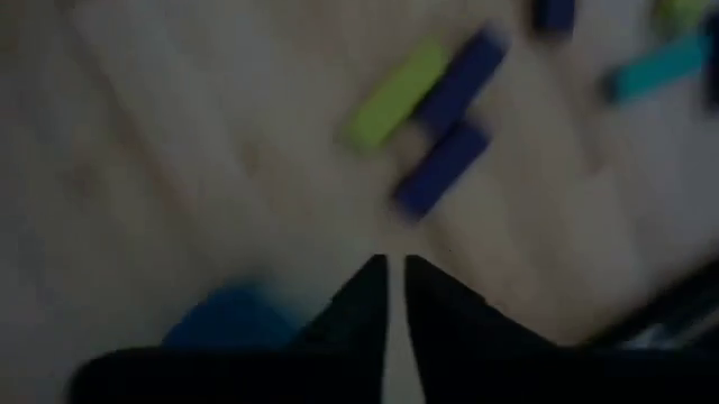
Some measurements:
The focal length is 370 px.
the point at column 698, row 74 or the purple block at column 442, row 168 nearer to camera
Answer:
the purple block at column 442, row 168
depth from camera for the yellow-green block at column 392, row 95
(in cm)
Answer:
21.8 cm
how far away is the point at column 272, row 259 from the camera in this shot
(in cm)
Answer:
22.9 cm
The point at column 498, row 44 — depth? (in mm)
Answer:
228 mm
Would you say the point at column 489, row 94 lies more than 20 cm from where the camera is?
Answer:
yes
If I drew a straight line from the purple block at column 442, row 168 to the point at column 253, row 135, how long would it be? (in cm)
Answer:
11.8 cm
